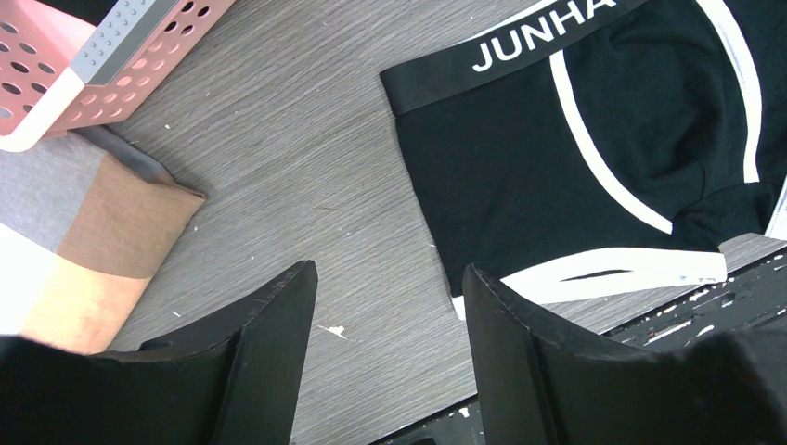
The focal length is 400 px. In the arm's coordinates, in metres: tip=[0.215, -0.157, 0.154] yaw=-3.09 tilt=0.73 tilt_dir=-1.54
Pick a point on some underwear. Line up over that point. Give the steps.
Underwear: pixel (591, 122)
Spot straight below the gripper: (384, 222)
Offset right in the picture: about 0.141 m
Offset up in the picture: about 0.070 m
Picture right, in the arm's axes = (cos(yaw), sin(yaw)) = (cos(-3.09), sin(-3.09)) = (-0.999, -0.052)
Picture up, in the arm's axes = (-sin(yaw), cos(yaw)) = (0.052, -0.999)
Move = offset right * picture right + offset up * picture up = 0.141 * (-0.999, -0.052) + 0.070 * (0.052, -0.999) = (-0.137, -0.077) m
New position = tip + move = (0.215, -0.157) + (-0.137, -0.077) = (0.078, -0.234) m
Distance to move = sqrt((-0.137)^2 + (-0.077)^2) = 0.157 m
Lined up already (within 0.02 m)? 0.157 >= 0.02, so no
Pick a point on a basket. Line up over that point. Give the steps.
Basket: pixel (83, 71)
Spot straight below the gripper: (384, 222)
Offset right in the picture: about -0.139 m
Offset up in the picture: about 0.082 m
Picture right, in the arm's axes = (cos(yaw), sin(yaw)) = (cos(-3.09), sin(-3.09)) = (-0.999, -0.052)
Picture up, in the arm's axes = (-sin(yaw), cos(yaw)) = (0.052, -0.999)
Move = offset right * picture right + offset up * picture up = -0.139 * (-0.999, -0.052) + 0.082 * (0.052, -0.999) = (0.143, -0.075) m
New position = tip + move = (0.215, -0.157) + (0.143, -0.075) = (0.358, -0.232) m
Distance to move = sqrt(0.143^2 + (-0.075)^2) = 0.161 m
Lined up already (within 0.02 m)? 0.161 >= 0.02, so no
